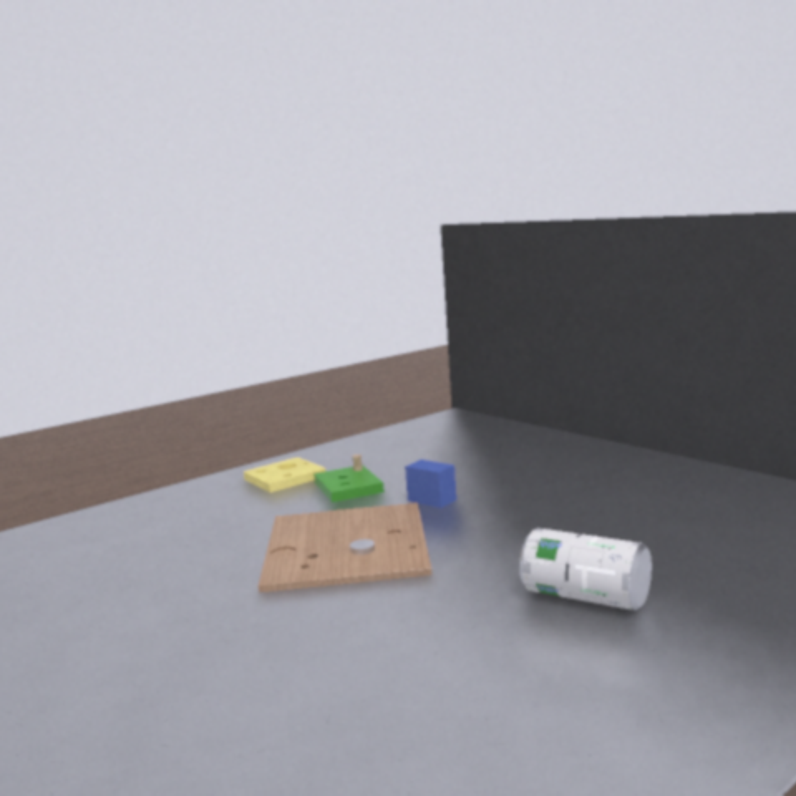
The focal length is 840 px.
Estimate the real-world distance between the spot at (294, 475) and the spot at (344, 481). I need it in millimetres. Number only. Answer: 98
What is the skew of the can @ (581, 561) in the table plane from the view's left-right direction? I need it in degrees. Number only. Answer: 32
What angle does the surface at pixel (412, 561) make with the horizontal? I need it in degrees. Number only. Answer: 1
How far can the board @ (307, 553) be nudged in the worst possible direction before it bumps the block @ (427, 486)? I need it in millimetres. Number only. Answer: 16
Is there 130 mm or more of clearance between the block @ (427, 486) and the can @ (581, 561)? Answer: Yes.
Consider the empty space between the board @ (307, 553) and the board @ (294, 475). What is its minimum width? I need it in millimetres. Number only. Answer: 129
